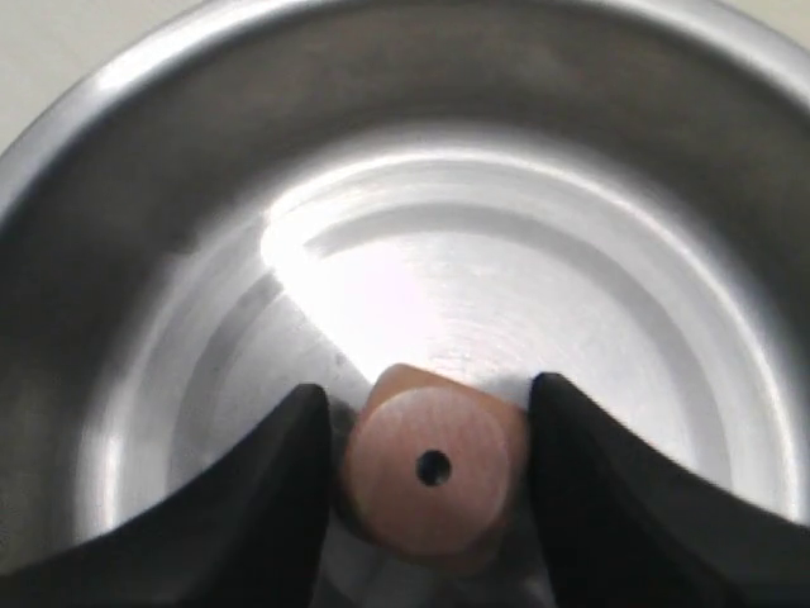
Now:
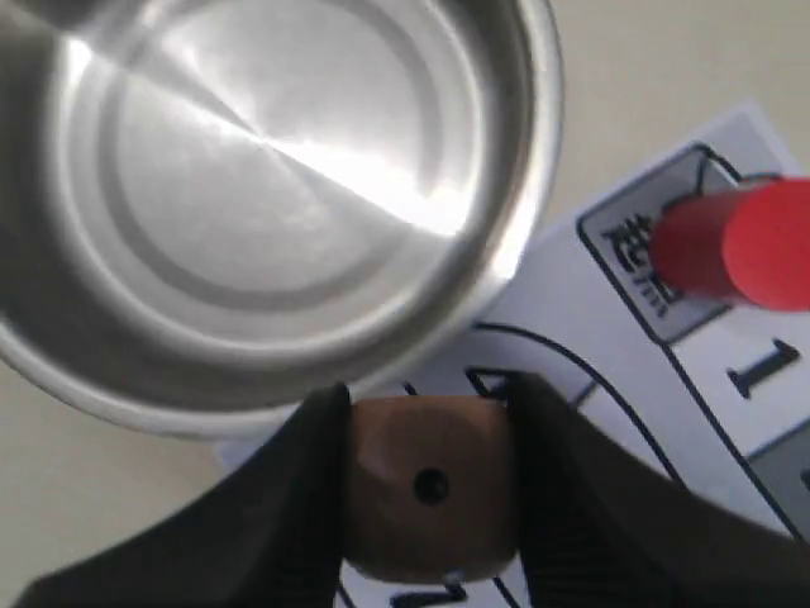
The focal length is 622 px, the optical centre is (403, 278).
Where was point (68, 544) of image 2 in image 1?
out of view
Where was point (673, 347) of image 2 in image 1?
out of view
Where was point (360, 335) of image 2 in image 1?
out of view
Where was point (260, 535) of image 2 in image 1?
on the gripper
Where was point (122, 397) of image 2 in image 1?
out of view
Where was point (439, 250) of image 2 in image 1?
out of view
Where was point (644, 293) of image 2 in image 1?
out of view
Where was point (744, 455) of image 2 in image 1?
out of view
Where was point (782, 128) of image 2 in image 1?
out of view
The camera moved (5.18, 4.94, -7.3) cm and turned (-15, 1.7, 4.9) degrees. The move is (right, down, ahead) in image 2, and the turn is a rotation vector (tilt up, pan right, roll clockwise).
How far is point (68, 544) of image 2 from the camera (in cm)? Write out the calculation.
Match in image 1: out of view, so can't triangulate
Depth ≈ 21.8 cm
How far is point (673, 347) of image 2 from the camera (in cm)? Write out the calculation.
Match in image 1: out of view, so can't triangulate
Depth ≈ 20.7 cm
